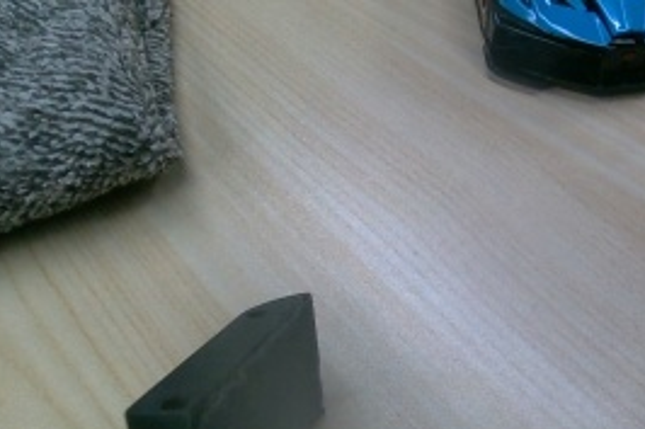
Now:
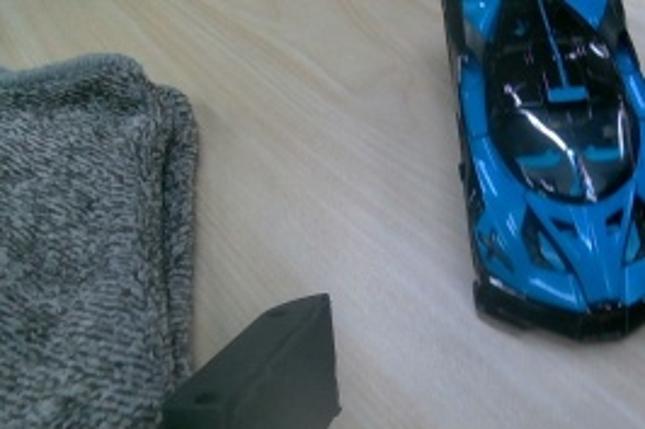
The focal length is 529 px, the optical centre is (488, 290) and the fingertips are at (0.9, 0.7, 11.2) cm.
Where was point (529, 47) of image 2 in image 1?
out of view
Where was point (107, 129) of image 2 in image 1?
out of view
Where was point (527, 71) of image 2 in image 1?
out of view
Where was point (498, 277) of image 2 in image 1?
[514, 12]
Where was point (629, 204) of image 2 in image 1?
out of view
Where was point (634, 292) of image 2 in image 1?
out of view
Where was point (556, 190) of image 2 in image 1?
out of view
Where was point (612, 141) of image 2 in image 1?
out of view
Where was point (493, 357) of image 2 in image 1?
[510, 113]
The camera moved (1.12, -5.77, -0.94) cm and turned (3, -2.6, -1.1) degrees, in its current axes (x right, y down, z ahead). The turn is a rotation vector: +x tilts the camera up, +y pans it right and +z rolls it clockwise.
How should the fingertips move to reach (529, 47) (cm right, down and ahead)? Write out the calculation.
Same point in image 1: out of view, so can't triangulate
Estimated depth ≈ 17.5 cm
Right of the camera = (x − centre x) × depth ÷ focal length = (529 − 488) × 17.5 ÷ 529 = 1.4 cm
Down from the camera = (y − centre y) × depth ÷ focal length = (47 − 290) × 17.5 ÷ 529 = -8.0 cm
Offset = (right, down, depth) − fingertips = (1.4, -8.0, 17.5) − (0.9, 0.7, 11.2) = (0.5, -8.7, 6.3) cm
Between the fingers? no
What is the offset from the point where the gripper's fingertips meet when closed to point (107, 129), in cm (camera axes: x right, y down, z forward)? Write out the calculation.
Same point in image 1: out of view, so can't triangulate
Estimated depth ≈ 17.3 cm
Right of the camera = (x − centre x) × depth ÷ focal length = (107 − 488) × 17.3 ÷ 529 = -12.5 cm
Down from the camera = (y − centre y) × depth ÷ focal length = (129 − 290) × 17.3 ÷ 529 = -5.3 cm
Offset = (right, down, depth) − fingertips = (-12.5, -5.3, 17.3) − (0.9, 0.7, 11.2) = (-13.4, -6.0, 6.1) cm
Between the fingers? no
